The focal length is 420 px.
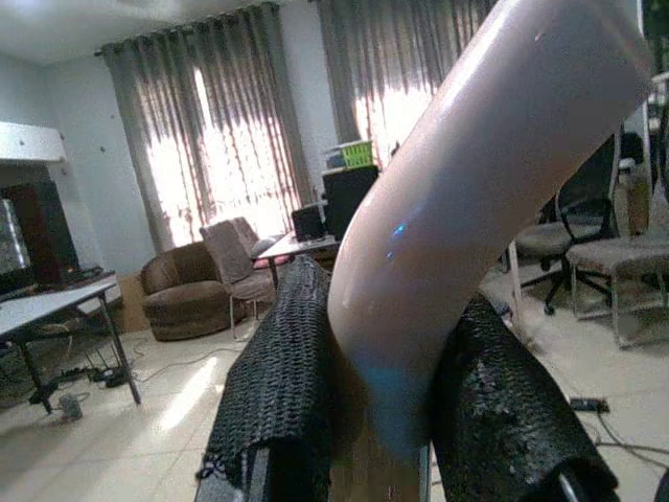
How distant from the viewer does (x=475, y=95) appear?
60 millimetres

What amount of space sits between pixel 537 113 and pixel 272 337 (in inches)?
1.93

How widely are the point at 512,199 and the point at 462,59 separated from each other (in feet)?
0.080

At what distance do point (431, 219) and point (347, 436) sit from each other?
0.036 m

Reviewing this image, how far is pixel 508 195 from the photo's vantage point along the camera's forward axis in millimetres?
60

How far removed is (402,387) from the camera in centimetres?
6.6

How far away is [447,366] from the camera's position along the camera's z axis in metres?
0.064

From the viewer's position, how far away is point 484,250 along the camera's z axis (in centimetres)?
6.1

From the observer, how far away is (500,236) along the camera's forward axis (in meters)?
0.062

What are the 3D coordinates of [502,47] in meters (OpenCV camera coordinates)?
(0.023, -0.028, 0.058)

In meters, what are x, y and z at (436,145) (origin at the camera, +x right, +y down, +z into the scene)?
(0.015, -0.015, 0.061)

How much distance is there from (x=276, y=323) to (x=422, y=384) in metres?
0.025

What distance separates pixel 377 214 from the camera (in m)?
0.064

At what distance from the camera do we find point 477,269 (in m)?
0.062

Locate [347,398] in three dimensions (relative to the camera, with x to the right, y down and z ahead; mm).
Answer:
(2, 23, 66)

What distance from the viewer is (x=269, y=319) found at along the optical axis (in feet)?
0.219

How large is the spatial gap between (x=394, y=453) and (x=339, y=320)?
0.026m

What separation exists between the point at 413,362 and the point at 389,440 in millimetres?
15
